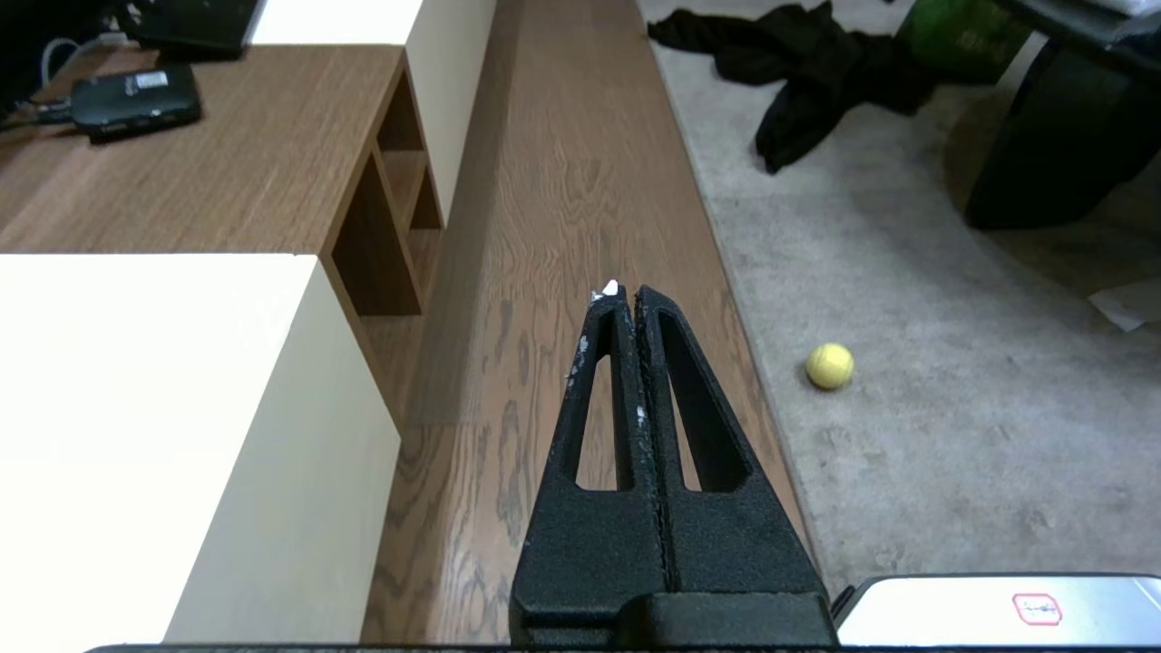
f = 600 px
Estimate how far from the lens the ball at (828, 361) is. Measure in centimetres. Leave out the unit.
84.5
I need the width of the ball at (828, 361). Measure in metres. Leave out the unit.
0.066
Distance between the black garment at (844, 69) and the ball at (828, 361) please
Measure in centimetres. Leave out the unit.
83.9
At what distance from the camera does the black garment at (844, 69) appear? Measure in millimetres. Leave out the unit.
1335
